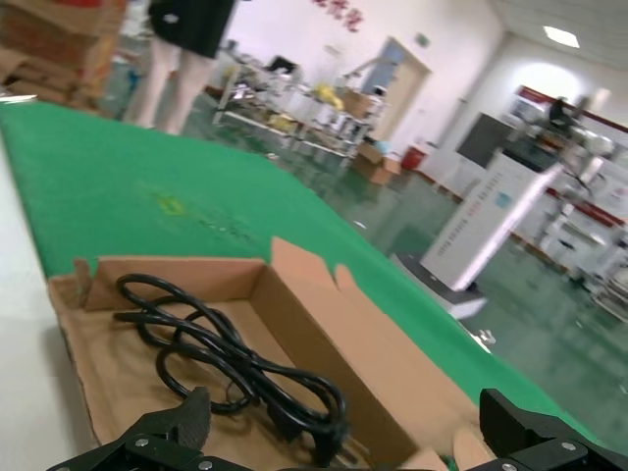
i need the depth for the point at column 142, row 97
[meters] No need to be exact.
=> 2.3
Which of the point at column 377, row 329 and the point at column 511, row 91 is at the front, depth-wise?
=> point at column 377, row 329
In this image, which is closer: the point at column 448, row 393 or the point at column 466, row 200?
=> point at column 448, row 393
